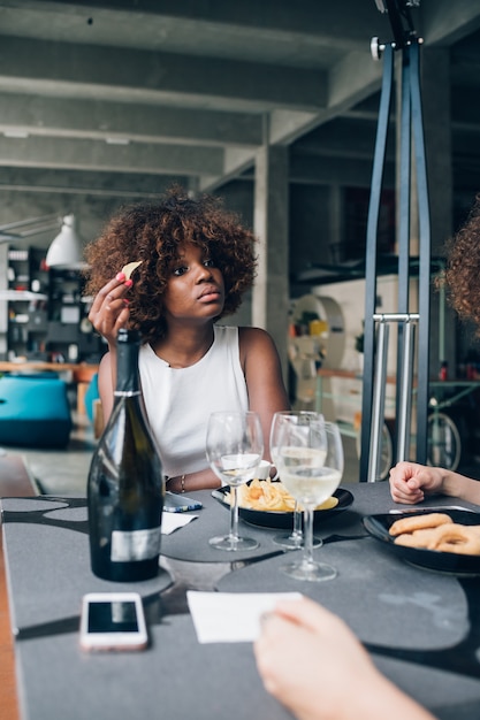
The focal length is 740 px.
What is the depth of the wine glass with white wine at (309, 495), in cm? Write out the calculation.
Edges: (310, 422), (309, 581)
Physical size ≈ 22.2 cm
Apparent size = √((310 - 309)² + (581 - 422)²) = 159 px
Depth = focal length × physical size / apparent size = 740 × 22.2 / 159 = 103.3 cm
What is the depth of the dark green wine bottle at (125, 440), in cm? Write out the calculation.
Edges: (125, 330), (125, 581)
Physical size ≈ 34.1 cm
Apparent size = 581 - 330 = 251 px
Depth = focal length × physical size / apparent size = 740 × 34.1 / 251 = 100.5 cm
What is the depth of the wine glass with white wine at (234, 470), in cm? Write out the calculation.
Edges: (235, 411), (235, 551)
Physical size ≈ 21.6 cm
Apparent size = 551 - 411 = 140 px
Depth = focal length × physical size / apparent size = 740 × 21.6 / 140 = 114.2 cm
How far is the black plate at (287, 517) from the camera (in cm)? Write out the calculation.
Edges: (214, 498), (354, 499)
Physical size ≈ 23.5 cm
Apparent size = √((354 - 214)² + (499 - 498)²) = 140 px
Depth = focal length × physical size / apparent size = 740 × 23.5 / 140 = 124.2 cm
